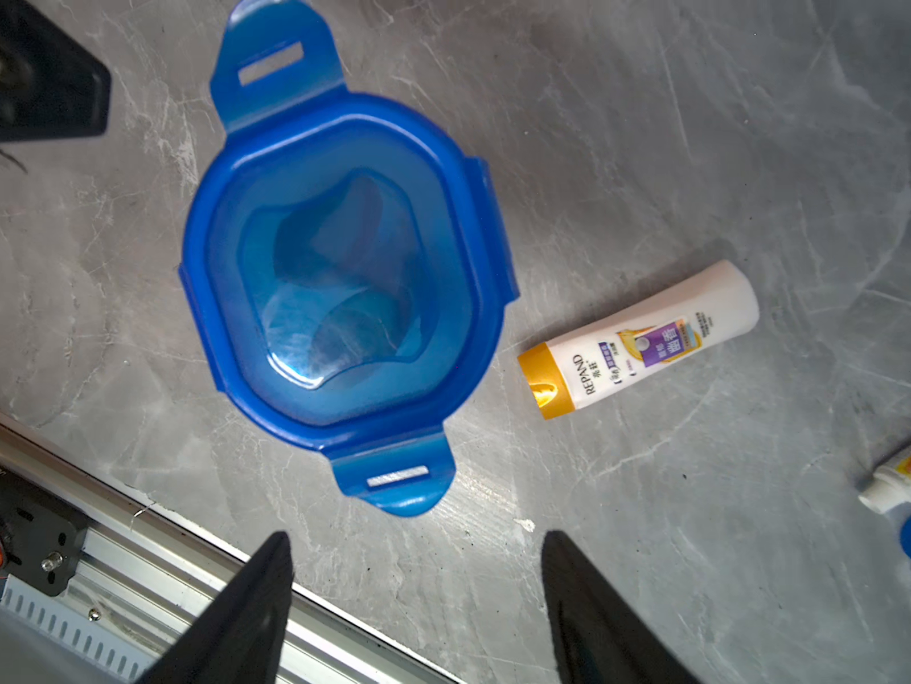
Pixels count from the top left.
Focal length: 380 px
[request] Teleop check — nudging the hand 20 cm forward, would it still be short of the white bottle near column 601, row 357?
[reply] No.
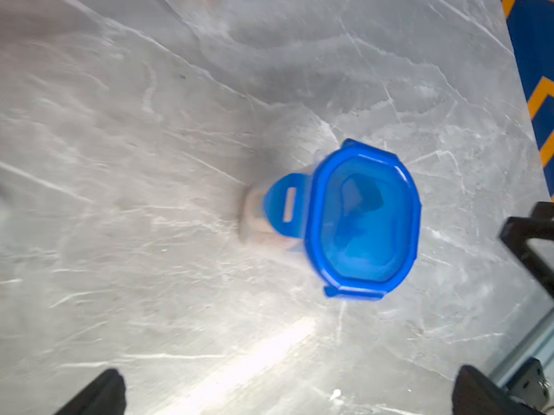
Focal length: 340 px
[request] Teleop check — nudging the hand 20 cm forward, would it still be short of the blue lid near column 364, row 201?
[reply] No.
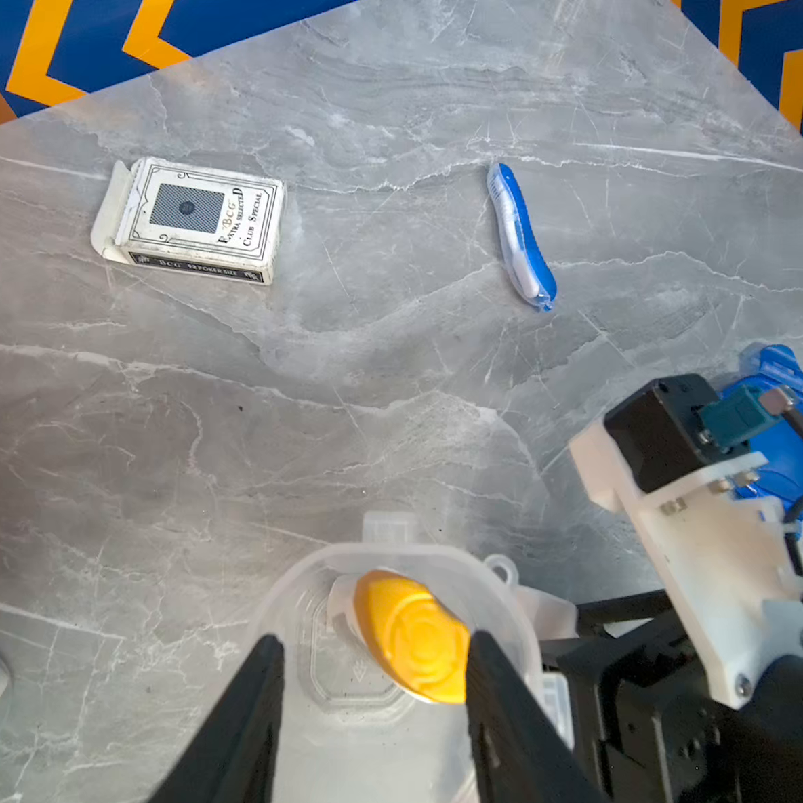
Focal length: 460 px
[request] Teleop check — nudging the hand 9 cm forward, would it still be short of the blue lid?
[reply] Yes.
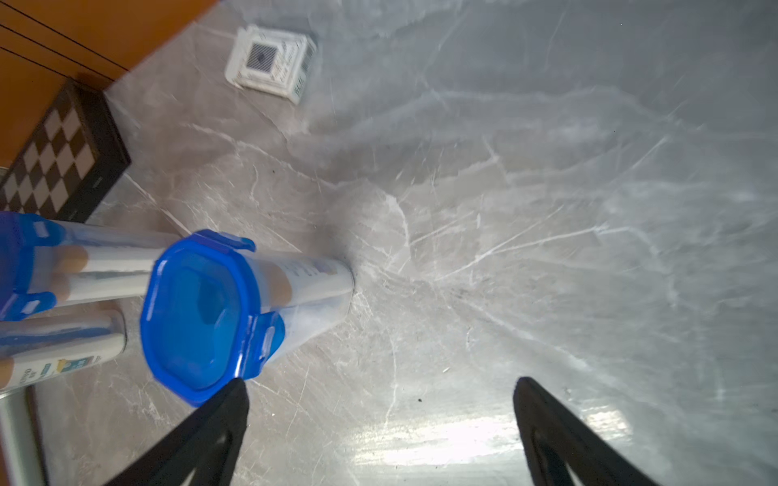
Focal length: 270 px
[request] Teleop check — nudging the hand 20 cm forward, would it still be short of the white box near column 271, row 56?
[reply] Yes.
